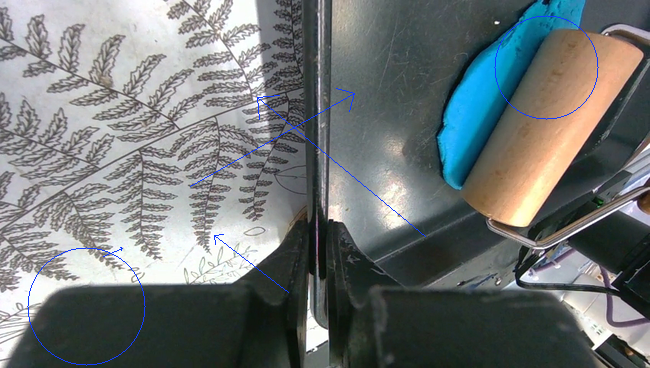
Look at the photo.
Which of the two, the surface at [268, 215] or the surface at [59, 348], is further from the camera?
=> the surface at [268, 215]
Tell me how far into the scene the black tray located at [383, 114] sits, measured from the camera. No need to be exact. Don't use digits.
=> one hundred forty-two millimetres
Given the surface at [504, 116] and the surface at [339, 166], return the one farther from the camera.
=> the surface at [504, 116]
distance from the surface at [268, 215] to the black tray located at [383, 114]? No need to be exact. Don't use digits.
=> sixty-five millimetres
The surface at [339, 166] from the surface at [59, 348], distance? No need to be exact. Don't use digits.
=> one hundred twenty-one millimetres
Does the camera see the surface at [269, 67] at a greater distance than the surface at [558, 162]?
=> nope
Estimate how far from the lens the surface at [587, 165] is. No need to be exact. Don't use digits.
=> three hundred one millimetres
